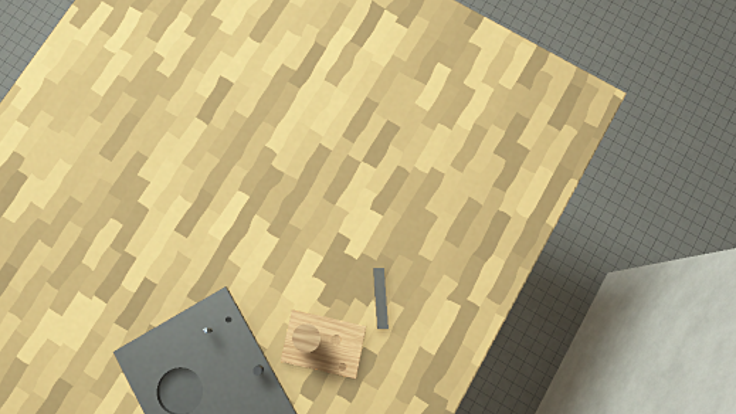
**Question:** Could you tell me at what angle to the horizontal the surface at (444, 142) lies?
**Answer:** Approx. 0°.

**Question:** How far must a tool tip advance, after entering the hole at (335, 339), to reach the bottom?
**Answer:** Approx. 0.6 centimeters.

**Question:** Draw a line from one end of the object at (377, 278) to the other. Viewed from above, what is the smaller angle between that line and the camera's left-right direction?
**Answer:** Approx. 86°.

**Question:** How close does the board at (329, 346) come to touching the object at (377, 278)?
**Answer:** Approx. 1.3 centimeters.

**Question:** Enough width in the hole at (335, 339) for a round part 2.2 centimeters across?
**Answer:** No.

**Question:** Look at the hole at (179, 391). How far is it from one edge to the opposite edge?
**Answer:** Approx. 5.3 centimeters.

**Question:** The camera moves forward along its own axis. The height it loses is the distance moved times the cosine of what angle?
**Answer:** Approx. 11°.

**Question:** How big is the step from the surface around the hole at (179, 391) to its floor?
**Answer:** Approx. 1.5 centimeters.

